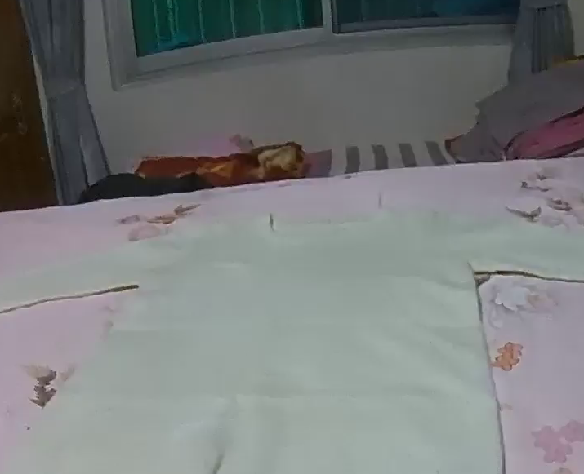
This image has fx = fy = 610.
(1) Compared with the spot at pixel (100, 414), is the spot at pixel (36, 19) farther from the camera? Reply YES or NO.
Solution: YES
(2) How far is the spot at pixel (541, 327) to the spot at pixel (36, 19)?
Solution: roughly 7.3 feet
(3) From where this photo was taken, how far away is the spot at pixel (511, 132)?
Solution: roughly 5.7 feet
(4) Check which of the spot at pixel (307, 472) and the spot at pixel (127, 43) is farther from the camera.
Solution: the spot at pixel (127, 43)
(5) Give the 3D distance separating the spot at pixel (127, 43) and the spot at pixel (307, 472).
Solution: roughly 7.4 feet
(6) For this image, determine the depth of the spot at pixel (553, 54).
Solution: roughly 6.8 feet
